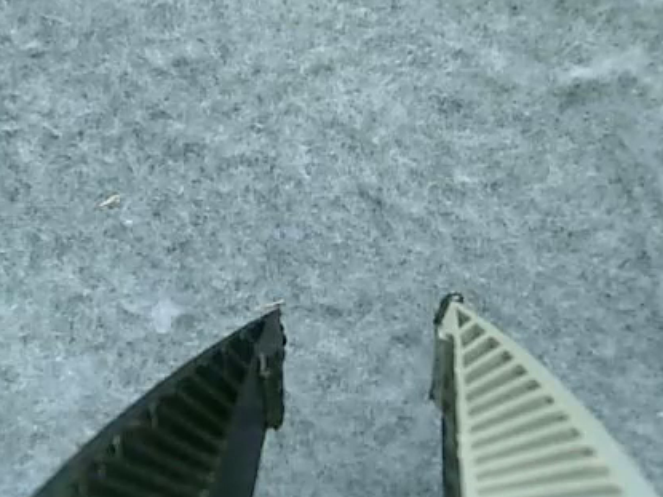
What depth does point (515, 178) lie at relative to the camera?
0.478ft

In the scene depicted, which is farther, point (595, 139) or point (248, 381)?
point (595, 139)

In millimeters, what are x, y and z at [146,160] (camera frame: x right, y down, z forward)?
(-39, -18, 150)

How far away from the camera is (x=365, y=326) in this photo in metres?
0.151

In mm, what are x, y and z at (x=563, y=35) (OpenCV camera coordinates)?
(46, -42, 142)

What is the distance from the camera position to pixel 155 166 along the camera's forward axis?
5.90 inches

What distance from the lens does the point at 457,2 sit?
5.62 inches

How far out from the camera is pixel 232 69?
14.7 centimetres

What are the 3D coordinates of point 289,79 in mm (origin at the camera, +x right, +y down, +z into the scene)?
(-8, -35, 146)

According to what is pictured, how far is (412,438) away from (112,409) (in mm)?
64

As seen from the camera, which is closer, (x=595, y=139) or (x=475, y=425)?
(x=475, y=425)

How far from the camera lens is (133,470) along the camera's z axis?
3.45 inches

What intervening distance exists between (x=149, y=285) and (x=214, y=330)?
17mm

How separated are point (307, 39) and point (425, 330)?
0.211ft

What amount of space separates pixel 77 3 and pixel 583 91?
0.342 feet

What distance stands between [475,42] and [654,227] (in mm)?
51

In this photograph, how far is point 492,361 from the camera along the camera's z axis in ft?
0.360

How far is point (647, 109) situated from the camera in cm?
14.2

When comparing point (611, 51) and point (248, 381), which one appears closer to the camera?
point (248, 381)

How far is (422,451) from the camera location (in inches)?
6.01

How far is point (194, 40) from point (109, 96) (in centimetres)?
2.1
